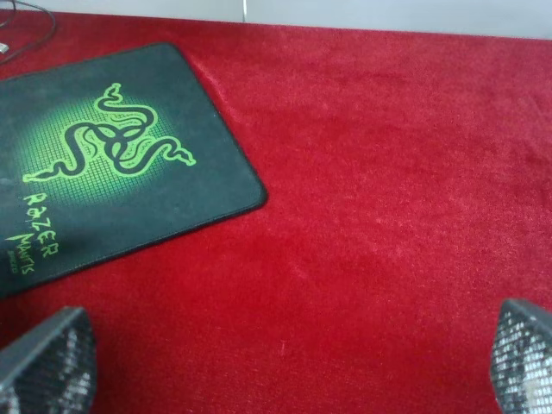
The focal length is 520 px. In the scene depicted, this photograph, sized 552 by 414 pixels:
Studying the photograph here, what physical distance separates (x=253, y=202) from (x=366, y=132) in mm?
146

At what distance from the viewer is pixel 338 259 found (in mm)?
435

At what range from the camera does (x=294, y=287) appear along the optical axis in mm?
418

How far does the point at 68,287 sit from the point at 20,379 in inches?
13.63

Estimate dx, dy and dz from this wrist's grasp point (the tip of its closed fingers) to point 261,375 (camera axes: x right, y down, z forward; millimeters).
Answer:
(-14, 89, 253)

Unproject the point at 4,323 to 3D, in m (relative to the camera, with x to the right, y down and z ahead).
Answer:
(-0.204, 0.087, 0.396)

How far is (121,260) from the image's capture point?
0.431 m

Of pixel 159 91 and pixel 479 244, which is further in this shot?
pixel 159 91

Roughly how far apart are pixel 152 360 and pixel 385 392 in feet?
0.546

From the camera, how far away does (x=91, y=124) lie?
531 mm

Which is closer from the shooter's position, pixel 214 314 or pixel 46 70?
pixel 214 314

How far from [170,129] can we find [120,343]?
0.744ft

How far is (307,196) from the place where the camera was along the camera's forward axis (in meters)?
0.477

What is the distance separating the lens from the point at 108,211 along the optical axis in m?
0.460

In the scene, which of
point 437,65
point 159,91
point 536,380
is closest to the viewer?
point 536,380

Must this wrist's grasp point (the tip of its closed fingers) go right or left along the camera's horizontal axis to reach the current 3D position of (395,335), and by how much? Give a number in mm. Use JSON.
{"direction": "right", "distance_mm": 85}

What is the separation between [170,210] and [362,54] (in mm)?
304

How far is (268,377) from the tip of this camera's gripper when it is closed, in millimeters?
268

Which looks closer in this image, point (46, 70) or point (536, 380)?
point (536, 380)

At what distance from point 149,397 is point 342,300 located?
157 millimetres

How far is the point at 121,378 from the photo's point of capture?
371 millimetres

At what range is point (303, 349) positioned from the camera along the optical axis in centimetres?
38.5

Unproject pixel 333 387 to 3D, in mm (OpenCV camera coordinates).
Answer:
(39, 126, 369)

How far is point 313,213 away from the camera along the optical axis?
46.5 cm

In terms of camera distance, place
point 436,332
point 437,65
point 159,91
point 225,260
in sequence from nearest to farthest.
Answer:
point 436,332 → point 225,260 → point 159,91 → point 437,65

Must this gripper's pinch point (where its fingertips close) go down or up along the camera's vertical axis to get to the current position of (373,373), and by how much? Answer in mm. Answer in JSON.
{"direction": "down", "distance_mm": 88}

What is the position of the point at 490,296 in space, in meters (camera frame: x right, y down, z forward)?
(0.167, 0.070, 0.416)
